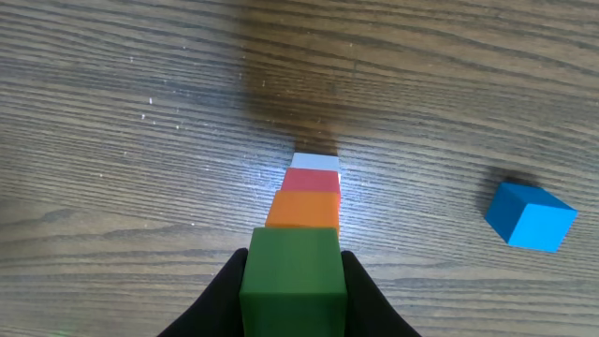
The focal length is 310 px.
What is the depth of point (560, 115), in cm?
16.1
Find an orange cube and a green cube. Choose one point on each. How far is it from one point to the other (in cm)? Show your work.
Orange cube: at (302, 209), depth ≈ 11.4 cm
Green cube: at (294, 291), depth ≈ 7.7 cm
Gap across the image ≈ 1.6 cm
Depth gap = 11.4 - 7.7 = 3.7 cm
Distance = sqrt(gap across the image^2 + depth gap^2) = sqrt(1.6^2 + 3.7^2) = 4.0 cm
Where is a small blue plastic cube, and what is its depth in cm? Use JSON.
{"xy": [529, 216], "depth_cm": 15.5}
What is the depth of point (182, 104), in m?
0.173
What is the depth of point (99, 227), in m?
0.208
